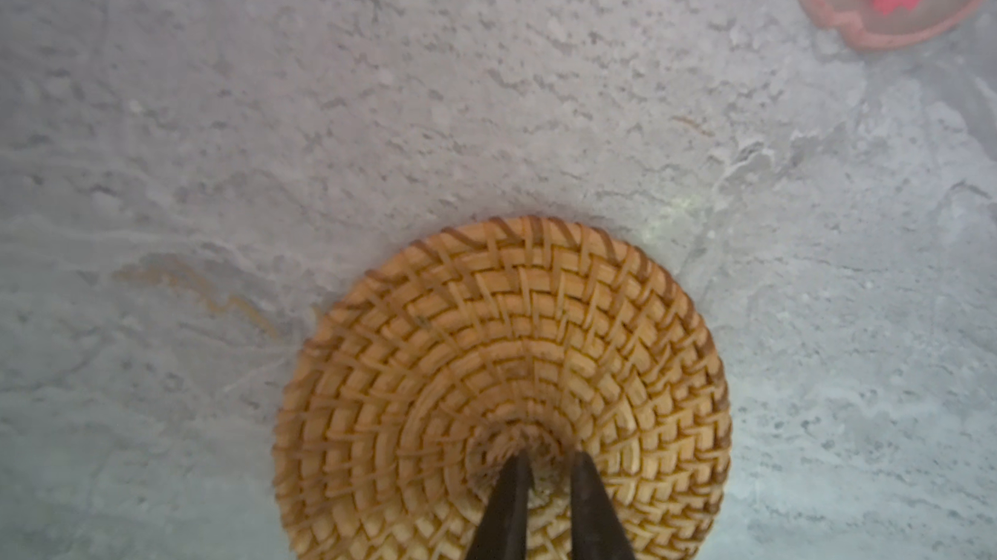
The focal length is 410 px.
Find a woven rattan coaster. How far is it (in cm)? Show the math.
Location: (478, 350)
Edge pixels: (279, 413), (729, 413)
Size in pixels = 729 - 279 = 450 px
Physical size ≈ 10.2 cm
Distance from the camera = focal length × physical size / size in pixels = 410 × 10.2 / 450 = 9.3 cm
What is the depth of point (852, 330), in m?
0.111
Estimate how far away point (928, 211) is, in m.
0.109
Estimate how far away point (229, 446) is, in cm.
9.1
